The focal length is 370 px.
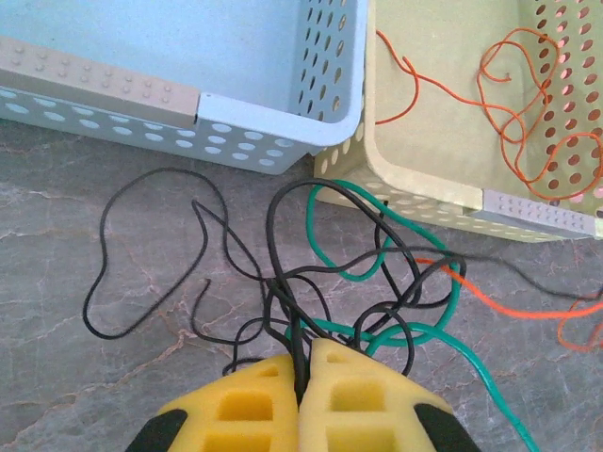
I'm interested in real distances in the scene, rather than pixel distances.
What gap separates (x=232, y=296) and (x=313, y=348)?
0.413 ft

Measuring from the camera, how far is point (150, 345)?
0.188 meters

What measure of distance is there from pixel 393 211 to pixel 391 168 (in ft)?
0.265

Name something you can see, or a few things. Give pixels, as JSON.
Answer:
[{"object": "black cable", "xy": [299, 344]}, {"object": "green cable", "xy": [457, 283]}]

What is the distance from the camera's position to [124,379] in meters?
0.181

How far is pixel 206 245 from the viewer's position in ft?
0.679

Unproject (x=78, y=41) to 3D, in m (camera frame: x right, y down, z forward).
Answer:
(-0.119, -0.101, 0.201)

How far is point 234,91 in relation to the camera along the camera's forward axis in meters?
0.226

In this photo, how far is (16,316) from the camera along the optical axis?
17.0cm

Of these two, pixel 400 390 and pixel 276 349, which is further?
pixel 276 349

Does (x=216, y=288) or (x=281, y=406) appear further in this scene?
(x=216, y=288)

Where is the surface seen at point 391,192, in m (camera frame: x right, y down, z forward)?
(0.050, -0.018, 0.198)

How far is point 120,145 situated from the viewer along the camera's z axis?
0.201m

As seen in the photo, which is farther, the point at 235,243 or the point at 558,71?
the point at 558,71

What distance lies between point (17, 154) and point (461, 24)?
1.097 feet

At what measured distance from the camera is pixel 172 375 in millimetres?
188

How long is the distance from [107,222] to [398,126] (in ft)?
0.653

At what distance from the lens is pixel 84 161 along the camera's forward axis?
19.3 cm
